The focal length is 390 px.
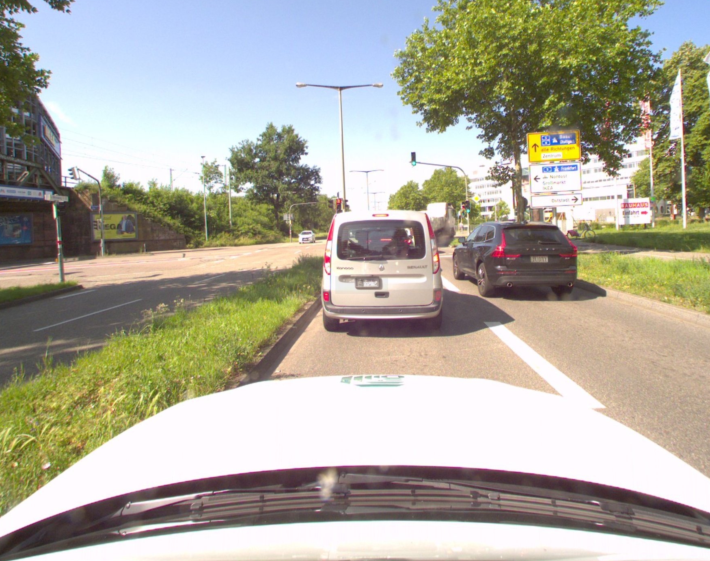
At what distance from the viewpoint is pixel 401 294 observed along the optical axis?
5.45 meters

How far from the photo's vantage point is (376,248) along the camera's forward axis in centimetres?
601

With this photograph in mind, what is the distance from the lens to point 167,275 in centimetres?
1729

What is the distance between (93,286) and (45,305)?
13.7 ft

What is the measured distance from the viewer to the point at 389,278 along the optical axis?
546cm

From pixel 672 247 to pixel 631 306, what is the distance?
43.7 feet

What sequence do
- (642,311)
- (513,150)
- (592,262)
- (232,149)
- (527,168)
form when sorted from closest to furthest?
(642,311), (592,262), (527,168), (513,150), (232,149)

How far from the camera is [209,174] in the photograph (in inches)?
2177

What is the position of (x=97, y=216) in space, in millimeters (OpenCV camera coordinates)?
(-25044, -6203, 38573)

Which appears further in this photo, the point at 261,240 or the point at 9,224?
the point at 261,240

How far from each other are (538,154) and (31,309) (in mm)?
16802

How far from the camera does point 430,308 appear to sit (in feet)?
17.8

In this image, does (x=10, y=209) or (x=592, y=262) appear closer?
(x=592, y=262)

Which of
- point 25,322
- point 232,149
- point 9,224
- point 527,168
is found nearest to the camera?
point 25,322

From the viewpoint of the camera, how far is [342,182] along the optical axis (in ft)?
77.3

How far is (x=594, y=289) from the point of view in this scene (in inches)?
347

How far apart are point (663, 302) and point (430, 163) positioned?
18624 mm

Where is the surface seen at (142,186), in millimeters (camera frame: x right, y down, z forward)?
(-24967, -10954, 45929)

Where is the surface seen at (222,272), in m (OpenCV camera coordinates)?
(-5.58, -0.41, 16.86)

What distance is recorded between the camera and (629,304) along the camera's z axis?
7.44m

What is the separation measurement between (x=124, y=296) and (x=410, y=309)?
29.9 ft

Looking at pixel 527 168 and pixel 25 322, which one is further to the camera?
pixel 527 168

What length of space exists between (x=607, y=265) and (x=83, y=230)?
43.2m
